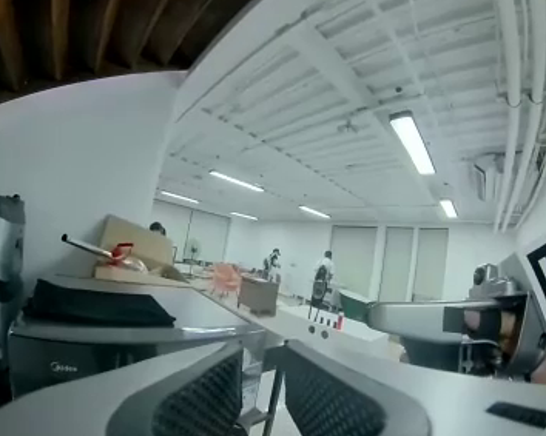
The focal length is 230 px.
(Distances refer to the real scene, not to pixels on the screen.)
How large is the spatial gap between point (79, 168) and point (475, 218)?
267.25 inches

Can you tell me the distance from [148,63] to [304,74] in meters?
1.321

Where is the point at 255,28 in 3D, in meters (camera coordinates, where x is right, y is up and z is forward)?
(-0.103, 1.206, 1.249)

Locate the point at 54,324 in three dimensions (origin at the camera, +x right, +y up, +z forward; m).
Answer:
(-0.417, -0.202, 0.319)

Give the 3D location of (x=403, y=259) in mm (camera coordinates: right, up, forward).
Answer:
(3188, -1002, 5257)

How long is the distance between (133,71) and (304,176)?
126.65 inches

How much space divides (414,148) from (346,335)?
219.7 centimetres

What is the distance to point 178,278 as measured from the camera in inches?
59.39

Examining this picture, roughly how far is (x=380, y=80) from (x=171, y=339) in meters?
2.280

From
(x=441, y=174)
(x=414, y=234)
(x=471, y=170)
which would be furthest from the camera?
(x=414, y=234)

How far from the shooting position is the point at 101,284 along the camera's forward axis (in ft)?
2.255

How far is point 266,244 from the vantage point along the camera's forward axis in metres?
6.098

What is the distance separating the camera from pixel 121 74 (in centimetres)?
144.1

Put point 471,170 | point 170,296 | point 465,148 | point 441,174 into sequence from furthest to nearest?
point 441,174 > point 471,170 > point 465,148 > point 170,296

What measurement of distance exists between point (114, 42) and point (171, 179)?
419.1 cm

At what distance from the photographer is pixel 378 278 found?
534.6 cm

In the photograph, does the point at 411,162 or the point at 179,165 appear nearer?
the point at 411,162

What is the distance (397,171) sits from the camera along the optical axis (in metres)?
3.314

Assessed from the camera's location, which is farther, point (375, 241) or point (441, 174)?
point (375, 241)

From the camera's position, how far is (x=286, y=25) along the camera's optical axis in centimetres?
121.0

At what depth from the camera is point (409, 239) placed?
5.301 metres

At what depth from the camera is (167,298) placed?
0.752 m
